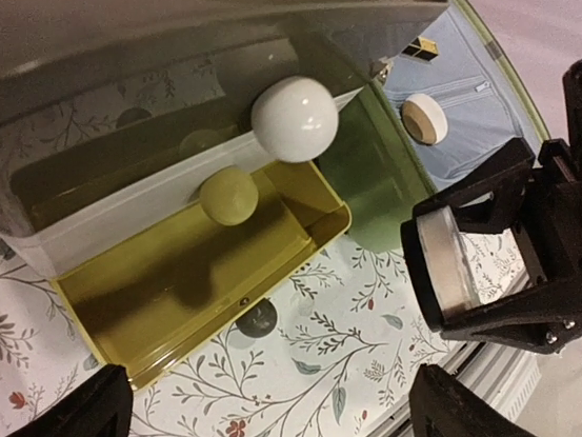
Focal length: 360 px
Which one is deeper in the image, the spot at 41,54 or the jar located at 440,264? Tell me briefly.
Looks like the jar located at 440,264.
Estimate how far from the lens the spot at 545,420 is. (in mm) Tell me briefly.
About 427 mm from the camera.
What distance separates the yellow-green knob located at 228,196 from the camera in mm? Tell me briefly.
Looks like 164 mm.
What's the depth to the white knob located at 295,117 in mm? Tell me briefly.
Roughly 105 mm from the viewpoint.
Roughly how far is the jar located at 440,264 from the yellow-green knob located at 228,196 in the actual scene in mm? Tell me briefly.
I'd say 102 mm.
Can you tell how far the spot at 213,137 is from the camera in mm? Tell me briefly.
117 mm from the camera.
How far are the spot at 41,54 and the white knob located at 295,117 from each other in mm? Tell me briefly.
About 75 mm, straight-line.
